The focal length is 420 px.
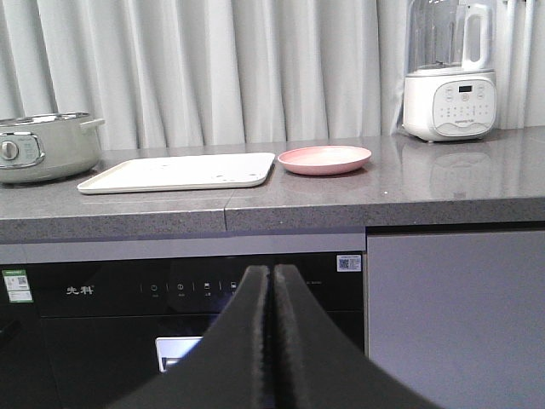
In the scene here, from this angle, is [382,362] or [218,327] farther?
[382,362]

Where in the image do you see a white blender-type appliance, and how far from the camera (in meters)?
(447, 76), 1.023 meters

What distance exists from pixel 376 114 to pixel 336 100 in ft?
0.414

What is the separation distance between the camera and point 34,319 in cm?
79.2

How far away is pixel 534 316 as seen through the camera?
0.712m

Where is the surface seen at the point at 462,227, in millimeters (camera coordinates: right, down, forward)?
(308, 57, 681)

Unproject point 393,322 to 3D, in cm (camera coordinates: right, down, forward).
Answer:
(21.3, 22.8, 73.7)

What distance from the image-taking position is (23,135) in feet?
2.920

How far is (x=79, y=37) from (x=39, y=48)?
0.131m

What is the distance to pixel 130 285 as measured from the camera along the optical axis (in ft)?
2.484

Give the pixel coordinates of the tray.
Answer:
(179, 172)

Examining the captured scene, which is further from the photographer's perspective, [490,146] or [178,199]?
[490,146]

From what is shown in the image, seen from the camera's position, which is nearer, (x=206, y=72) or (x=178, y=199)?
(x=178, y=199)

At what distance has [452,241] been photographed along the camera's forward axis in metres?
0.684

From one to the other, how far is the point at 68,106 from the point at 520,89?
4.397 ft

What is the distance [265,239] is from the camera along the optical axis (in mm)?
711

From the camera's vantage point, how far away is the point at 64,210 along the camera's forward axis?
752 mm

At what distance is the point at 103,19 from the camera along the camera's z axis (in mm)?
1241

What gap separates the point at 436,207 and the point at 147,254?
1.592 feet
